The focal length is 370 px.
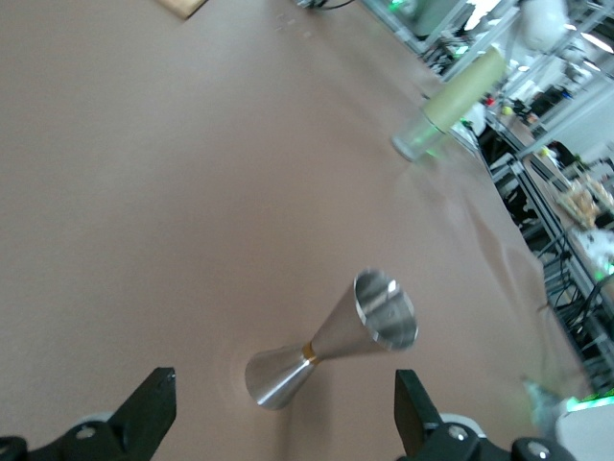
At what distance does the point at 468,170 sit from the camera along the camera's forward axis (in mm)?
1033

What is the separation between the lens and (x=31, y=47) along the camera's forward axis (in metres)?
0.303

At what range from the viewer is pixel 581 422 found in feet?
1.481

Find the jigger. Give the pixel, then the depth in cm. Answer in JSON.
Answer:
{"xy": [331, 339], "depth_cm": 20.9}

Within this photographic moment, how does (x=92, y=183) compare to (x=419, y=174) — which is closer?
(x=92, y=183)

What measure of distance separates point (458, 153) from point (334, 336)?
1.017m

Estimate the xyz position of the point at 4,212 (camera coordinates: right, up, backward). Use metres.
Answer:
(-0.181, 0.013, -0.218)

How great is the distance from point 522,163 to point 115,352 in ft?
7.243

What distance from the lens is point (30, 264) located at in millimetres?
211

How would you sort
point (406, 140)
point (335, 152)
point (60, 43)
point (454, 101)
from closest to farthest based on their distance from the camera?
1. point (60, 43)
2. point (335, 152)
3. point (454, 101)
4. point (406, 140)

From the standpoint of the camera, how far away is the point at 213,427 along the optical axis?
222mm

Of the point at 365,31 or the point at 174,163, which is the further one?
the point at 365,31

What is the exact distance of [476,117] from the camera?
1170 mm

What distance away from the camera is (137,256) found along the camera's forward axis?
0.256 metres

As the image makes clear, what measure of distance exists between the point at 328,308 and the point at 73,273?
20.9cm

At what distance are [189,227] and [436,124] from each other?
0.551 metres

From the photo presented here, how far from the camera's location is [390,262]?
0.470 m

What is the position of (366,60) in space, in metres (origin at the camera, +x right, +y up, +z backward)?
(0.158, 0.483, -1.031)
